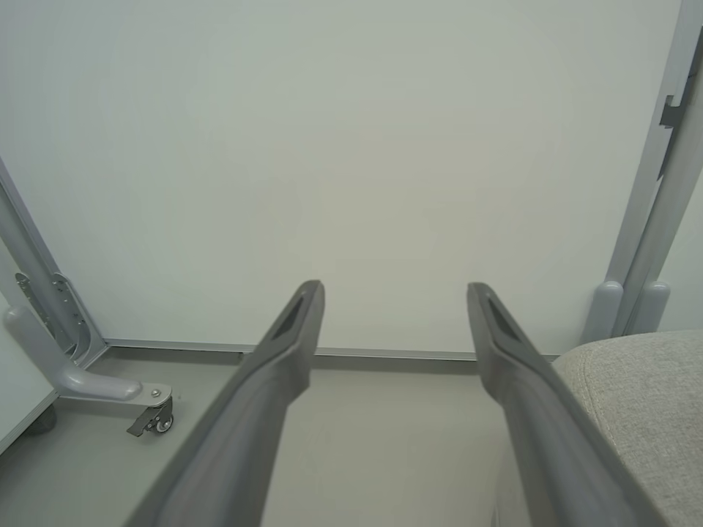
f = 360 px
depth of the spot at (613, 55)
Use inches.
Approximately 14.9 in.
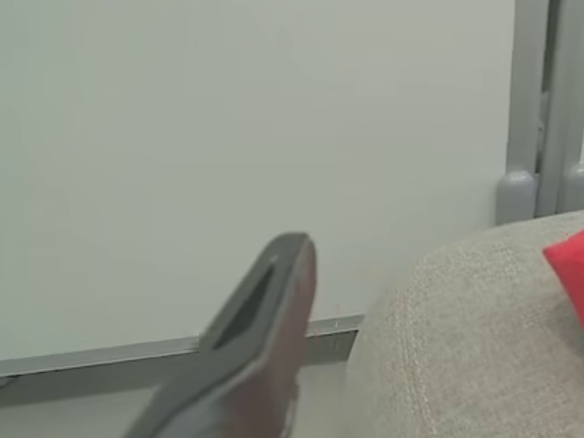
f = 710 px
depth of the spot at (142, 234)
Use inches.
Approximately 27.3 in.
